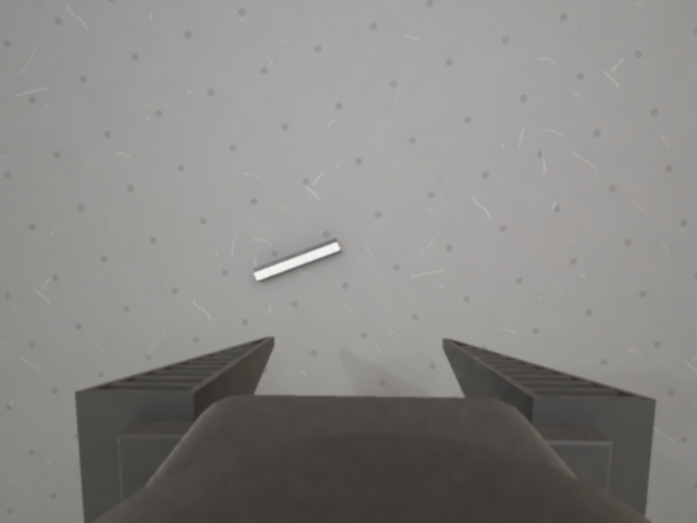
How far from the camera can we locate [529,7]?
190 millimetres

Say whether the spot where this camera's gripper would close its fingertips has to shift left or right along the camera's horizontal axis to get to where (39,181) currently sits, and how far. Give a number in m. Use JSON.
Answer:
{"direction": "left", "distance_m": 0.166}

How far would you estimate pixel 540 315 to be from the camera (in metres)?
0.210

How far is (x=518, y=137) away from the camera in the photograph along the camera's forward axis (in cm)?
19.8

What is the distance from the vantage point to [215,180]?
204 millimetres

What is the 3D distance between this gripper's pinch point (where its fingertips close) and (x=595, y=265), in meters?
0.137

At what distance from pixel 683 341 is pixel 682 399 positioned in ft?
0.107

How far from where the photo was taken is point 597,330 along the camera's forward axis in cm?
21.0

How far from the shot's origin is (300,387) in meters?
0.218

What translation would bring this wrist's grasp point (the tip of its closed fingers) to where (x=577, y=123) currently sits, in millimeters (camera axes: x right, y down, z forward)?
(111, -102, 37)

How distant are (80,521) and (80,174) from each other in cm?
20.1

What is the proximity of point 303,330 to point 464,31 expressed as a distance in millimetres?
172

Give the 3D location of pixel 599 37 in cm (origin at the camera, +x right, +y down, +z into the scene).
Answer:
(12.2, -10.9, 19.1)

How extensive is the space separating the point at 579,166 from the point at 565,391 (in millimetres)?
155

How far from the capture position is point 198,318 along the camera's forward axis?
0.214 m

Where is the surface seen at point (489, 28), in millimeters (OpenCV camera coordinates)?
(69, -114, 192)

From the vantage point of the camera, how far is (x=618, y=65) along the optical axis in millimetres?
193

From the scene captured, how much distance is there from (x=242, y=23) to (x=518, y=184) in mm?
160

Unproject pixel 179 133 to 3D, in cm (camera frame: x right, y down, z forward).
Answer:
(-8.7, -6.6, 20.1)

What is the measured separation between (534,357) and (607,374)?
4.1 cm

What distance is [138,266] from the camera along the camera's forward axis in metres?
0.211
